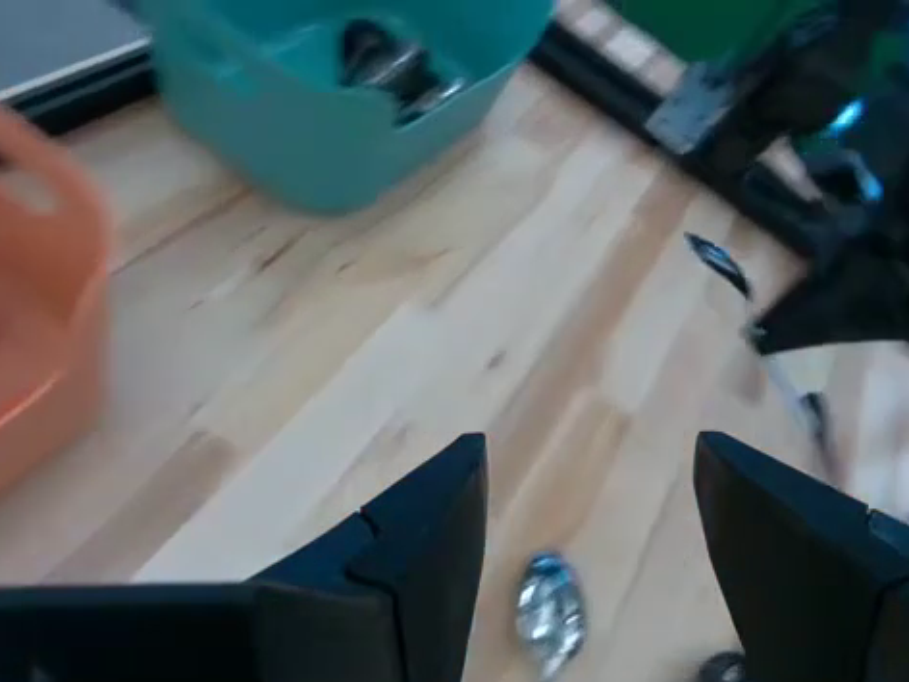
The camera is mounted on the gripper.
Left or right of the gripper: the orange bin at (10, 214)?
left
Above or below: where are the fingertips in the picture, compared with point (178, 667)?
above
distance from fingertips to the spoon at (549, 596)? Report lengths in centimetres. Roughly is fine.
26 centimetres
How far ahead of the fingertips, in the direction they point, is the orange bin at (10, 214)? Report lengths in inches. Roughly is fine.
7 inches
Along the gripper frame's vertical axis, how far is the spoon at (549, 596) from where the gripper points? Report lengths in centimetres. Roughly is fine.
down by 19 centimetres
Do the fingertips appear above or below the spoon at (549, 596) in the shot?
above
